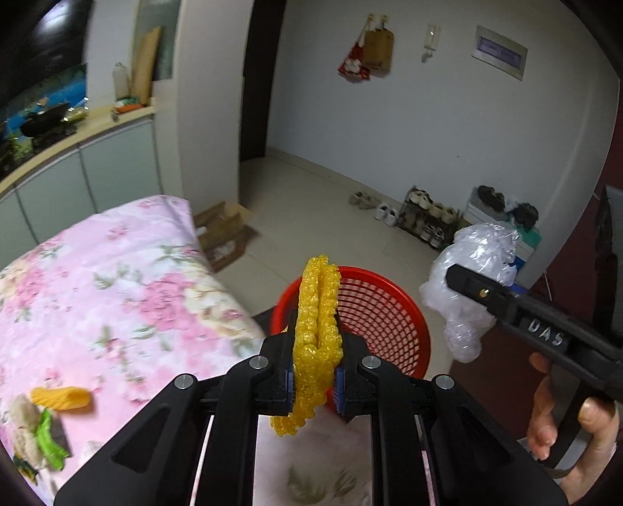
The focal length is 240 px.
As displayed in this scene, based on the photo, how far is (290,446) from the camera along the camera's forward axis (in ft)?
0.511

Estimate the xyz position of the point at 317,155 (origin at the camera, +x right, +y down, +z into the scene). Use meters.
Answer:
(0.058, -0.947, 2.068)

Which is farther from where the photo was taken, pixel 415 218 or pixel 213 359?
pixel 415 218

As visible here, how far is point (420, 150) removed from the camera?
149.9 centimetres

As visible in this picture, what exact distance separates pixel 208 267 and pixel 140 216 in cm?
18.5

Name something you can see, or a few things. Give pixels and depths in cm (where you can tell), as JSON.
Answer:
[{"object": "bag", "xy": [469, 253], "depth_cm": 15.3}, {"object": "red mesh basket", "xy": [393, 311]}, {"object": "pink floral bedcover", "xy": [116, 295], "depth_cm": 22.4}, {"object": "yellow roll", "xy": [62, 397]}]

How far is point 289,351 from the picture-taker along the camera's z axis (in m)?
0.083

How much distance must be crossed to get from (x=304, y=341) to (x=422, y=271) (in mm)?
1489

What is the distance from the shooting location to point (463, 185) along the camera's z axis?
56.26 inches

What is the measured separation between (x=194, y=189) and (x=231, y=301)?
882 millimetres

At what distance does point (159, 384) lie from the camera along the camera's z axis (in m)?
0.171

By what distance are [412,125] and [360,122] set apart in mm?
425

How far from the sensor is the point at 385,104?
4.760ft

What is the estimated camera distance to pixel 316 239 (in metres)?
1.447

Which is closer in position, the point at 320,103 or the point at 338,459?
the point at 338,459

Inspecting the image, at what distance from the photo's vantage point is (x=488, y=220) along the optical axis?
49.16 inches

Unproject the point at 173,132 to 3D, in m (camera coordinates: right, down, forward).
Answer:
(-0.541, -0.497, 0.737)

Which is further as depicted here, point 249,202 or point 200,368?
point 249,202
